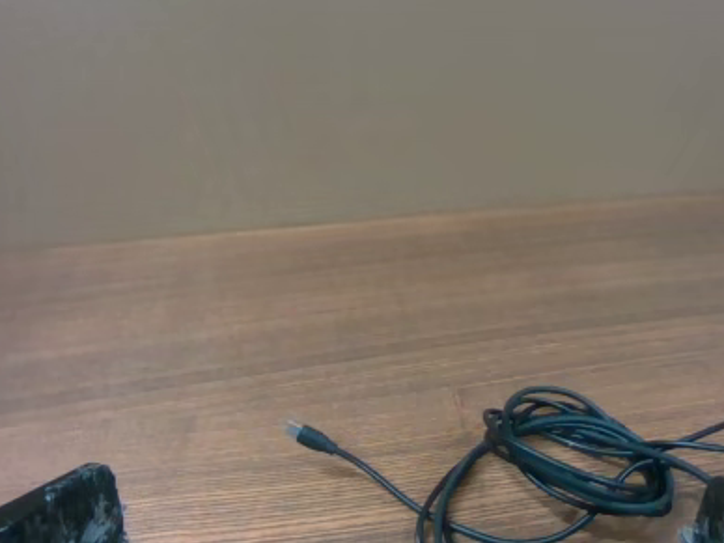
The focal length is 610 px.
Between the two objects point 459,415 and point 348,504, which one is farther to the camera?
point 459,415

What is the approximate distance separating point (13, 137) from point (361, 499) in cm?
47.9

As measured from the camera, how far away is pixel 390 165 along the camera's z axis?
23.94 inches

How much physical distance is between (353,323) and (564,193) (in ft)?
1.001

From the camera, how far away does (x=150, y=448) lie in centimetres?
36.0

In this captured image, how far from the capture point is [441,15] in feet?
1.784

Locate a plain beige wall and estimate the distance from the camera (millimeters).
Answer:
[417, 81], 571 millimeters

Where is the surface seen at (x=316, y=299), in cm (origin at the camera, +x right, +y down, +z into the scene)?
(-3.6, 2.3, 49.5)

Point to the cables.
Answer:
[575,458]

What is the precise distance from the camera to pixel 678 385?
1.194ft

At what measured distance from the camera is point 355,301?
1.599 ft

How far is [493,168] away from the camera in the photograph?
614mm

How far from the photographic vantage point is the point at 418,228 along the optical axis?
60.3cm

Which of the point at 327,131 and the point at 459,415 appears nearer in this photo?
the point at 459,415

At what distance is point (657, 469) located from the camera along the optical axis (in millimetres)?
288

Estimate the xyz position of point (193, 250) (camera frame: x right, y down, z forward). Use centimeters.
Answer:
(-15.9, -1.9, 59.2)

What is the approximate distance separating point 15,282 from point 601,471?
20.13 inches

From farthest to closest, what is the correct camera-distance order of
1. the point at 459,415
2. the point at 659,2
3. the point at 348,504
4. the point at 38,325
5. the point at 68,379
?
the point at 659,2, the point at 38,325, the point at 68,379, the point at 459,415, the point at 348,504

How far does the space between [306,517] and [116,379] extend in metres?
0.188
